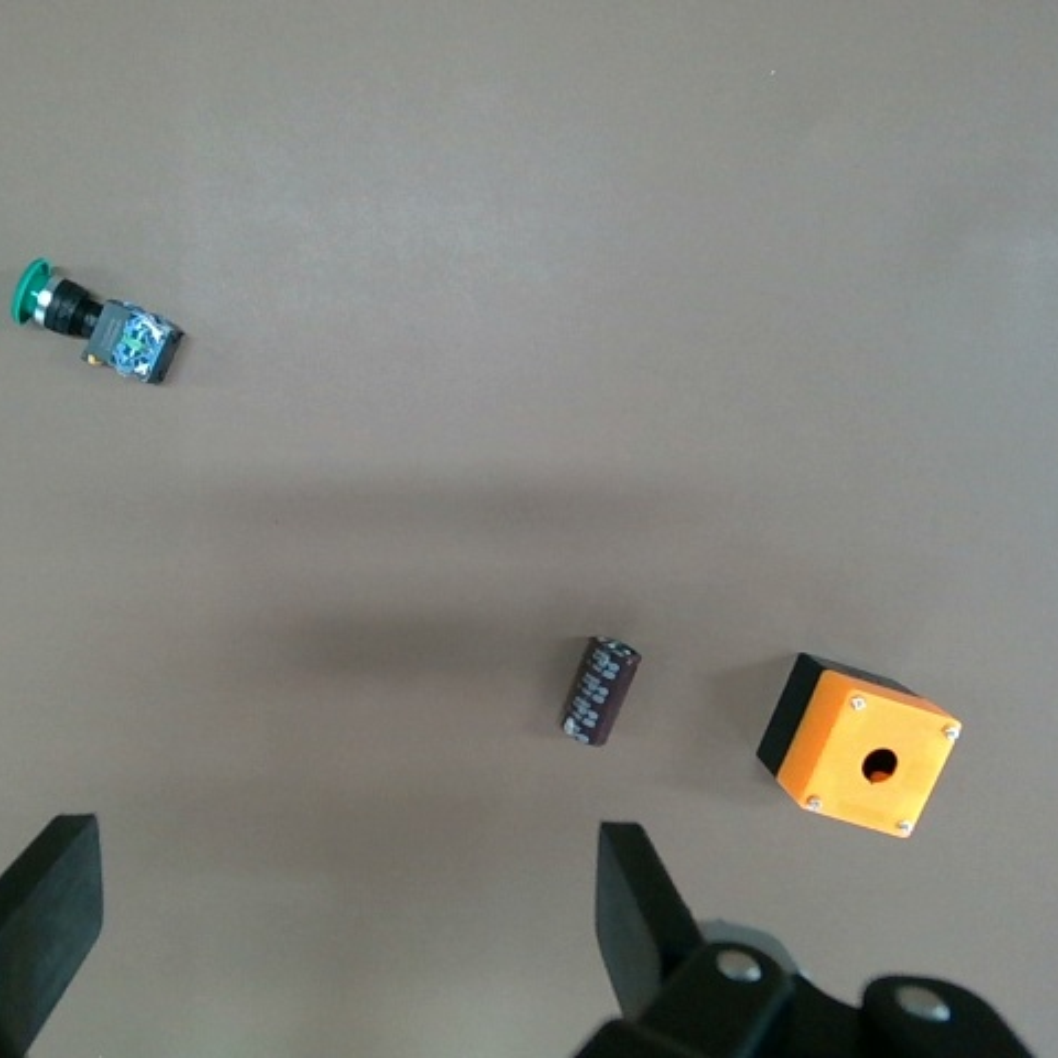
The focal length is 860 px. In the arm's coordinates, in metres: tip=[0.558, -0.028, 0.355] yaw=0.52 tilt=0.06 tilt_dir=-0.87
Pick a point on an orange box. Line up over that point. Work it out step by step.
Orange box: pixel (856, 748)
Spot straight below the gripper: (382, 526)
Gap right in the image ≈ 0.271 m
Gap up in the image ≈ -0.123 m
Image right, in the arm's axes = (cos(yaw), sin(yaw)) = (cos(0.52), sin(0.52)) = (0.868, 0.497)
Image up, in the arm's axes = (-sin(yaw), cos(yaw)) = (-0.497, 0.868)
Move = gap right · image right + gap up · image up = 0.271 · (0.868, 0.497) + (-0.123) · (-0.497, 0.868) = (0.296, 0.028) m
Goal = tip + move = (0.558, -0.028) + (0.296, 0.028) = (0.854, 0.000) m
Length of the move = √(0.296² + 0.028²) = 0.297 m
Lined up already (within 0.02 m)? 0.297 ≥ 0.02, so no
